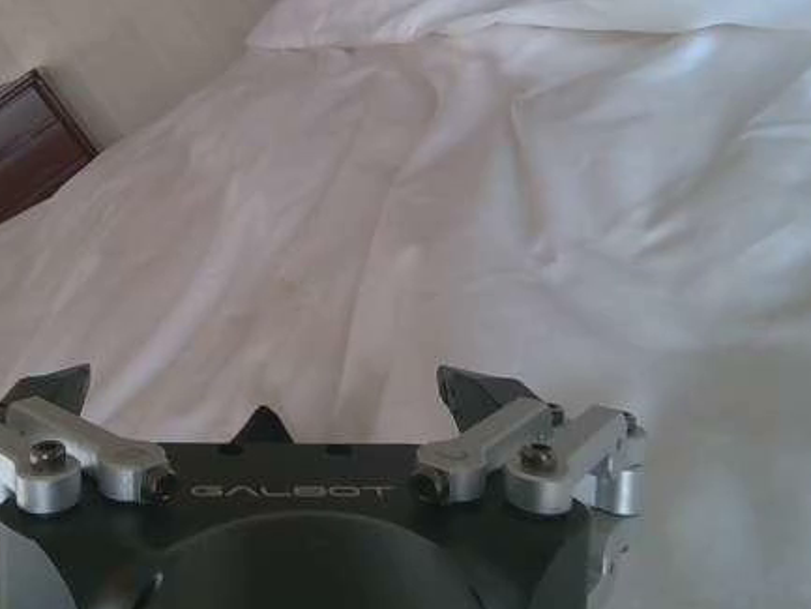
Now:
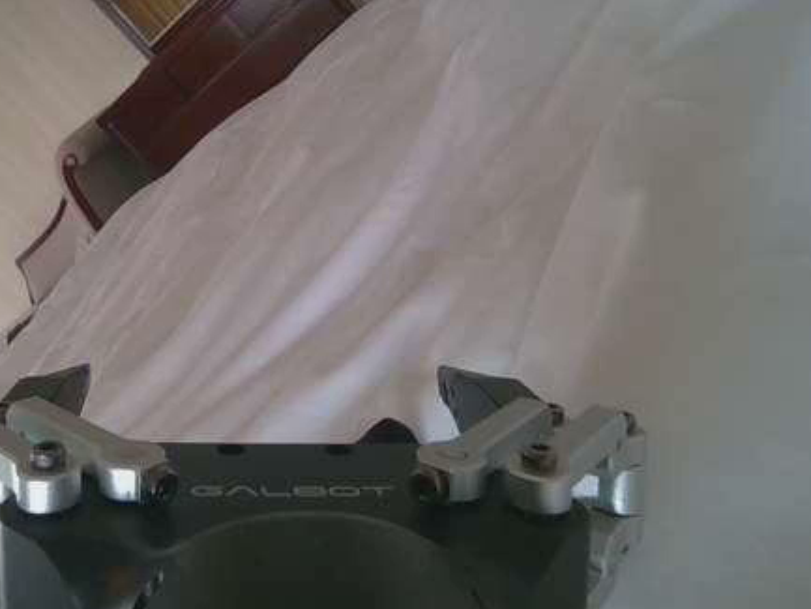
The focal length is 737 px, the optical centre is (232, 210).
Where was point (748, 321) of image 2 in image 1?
[489, 310]
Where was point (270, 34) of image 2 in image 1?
[8, 163]
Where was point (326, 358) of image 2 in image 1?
[172, 402]
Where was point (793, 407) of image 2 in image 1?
[518, 346]
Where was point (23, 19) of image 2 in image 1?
out of view
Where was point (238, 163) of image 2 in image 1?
[11, 273]
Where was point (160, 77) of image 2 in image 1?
out of view
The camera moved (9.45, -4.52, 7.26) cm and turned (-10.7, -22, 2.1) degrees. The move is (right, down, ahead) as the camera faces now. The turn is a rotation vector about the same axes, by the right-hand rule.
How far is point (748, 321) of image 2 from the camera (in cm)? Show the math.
Match in image 1: (489, 310)
Lens distortion: small
With the camera's turn undone = (489, 310) rotated by (10.7, 22, -2.1) degrees = (876, 160)
Shift in y = 160 - 321 = -161 px
Pixels from centre = 160 - 210 = -50 px
Depth = (focal length · move down - pixels from centre · move ahead) / shift = (737 · (-4.52) - (-50) · 7.26) / (-161) = (-3331.24 - (-363)) / (-161) = -2968.24 / (-161) = 18.4 cm
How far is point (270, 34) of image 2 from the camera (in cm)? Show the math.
Match in image 1: (8, 163)
Lens distortion: small
With the camera's turn undone = (8, 163) rotated by (10.7, 22, -2.1) degrees = (292, 28)
Shift in x = 292 - 270 = 22 px
Pixels from centre = 292 - 232 = 60 px
Depth = (focal length · move right - pixels from centre · move ahead) / shift = (737 · 9.45 - 60 · 7.26) / 22 = (6964.65 - 435.6) / 22 = 6529.05 / 22 = 296.8 cm
